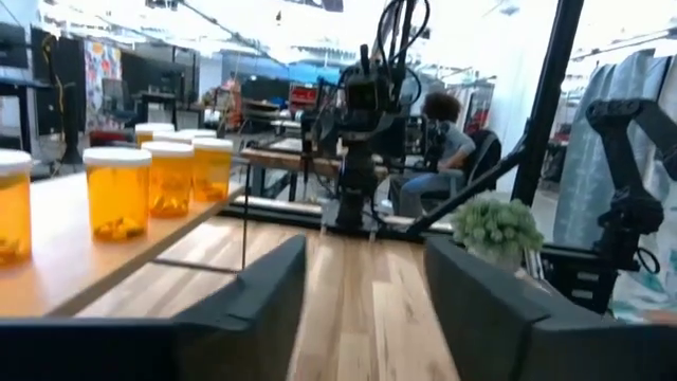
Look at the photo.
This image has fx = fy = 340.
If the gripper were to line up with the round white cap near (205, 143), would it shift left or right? left
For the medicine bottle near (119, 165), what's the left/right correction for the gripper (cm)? left by 17.1 cm
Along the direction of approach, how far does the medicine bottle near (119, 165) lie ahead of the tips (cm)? 14.0 cm
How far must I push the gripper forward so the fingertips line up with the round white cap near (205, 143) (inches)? 10.6 in
